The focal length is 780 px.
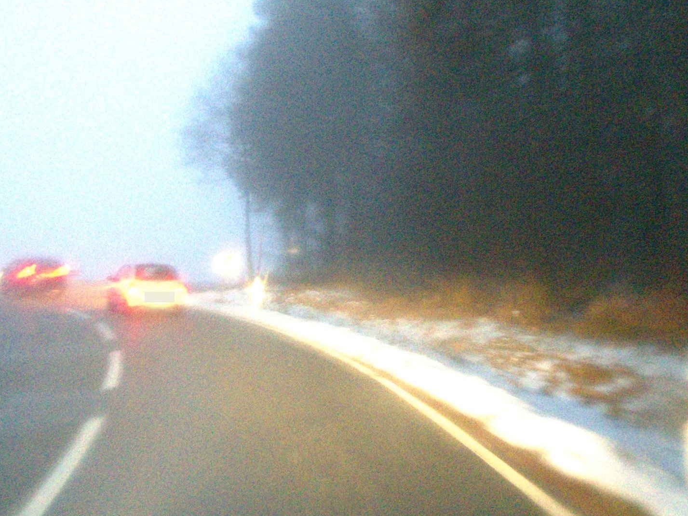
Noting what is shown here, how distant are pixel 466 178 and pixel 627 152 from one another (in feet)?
20.1

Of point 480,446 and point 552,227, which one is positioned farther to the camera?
point 552,227

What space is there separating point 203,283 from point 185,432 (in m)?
18.1

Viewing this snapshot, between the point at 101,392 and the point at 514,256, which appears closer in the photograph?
the point at 101,392

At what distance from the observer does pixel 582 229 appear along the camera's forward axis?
1538 centimetres

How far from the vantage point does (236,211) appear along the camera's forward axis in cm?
2504

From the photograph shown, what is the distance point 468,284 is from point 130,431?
14.0 metres

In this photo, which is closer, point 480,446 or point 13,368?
point 480,446

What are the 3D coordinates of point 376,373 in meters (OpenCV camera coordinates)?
(0.43, 1.45, 10.26)

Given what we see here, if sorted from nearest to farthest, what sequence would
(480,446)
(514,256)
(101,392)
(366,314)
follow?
1. (480,446)
2. (101,392)
3. (514,256)
4. (366,314)

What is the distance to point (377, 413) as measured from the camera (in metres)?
7.82

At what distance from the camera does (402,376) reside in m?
9.77

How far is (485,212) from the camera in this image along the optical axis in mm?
19190

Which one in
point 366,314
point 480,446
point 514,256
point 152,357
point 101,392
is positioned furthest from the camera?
point 366,314

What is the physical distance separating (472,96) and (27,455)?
16261 millimetres

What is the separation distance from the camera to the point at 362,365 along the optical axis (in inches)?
436

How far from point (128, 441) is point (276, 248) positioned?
18.7m

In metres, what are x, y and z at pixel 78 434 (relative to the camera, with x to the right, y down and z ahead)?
(-2.38, 1.51, 6.93)

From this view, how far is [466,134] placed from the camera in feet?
66.6

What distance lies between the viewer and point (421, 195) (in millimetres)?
25599

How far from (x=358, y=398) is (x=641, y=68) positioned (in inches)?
384

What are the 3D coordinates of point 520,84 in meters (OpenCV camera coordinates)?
(4.55, -4.28, 20.25)

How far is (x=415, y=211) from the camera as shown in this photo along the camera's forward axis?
2277 centimetres
